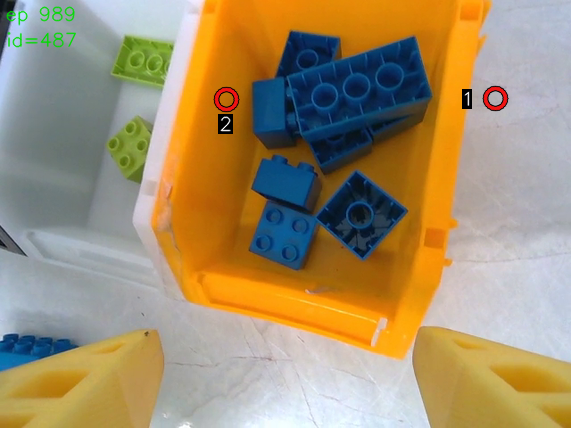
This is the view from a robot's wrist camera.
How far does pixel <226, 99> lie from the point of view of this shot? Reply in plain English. Pixel <226, 99> is at a depth of 18.1 cm.
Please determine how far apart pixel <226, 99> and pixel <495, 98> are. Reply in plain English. The straight-line distance between pixel <226, 99> and pixel <495, 98> is 15.3 cm.
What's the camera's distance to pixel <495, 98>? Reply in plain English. The z-distance from the camera to pixel <495, 98> is 19.9 cm.
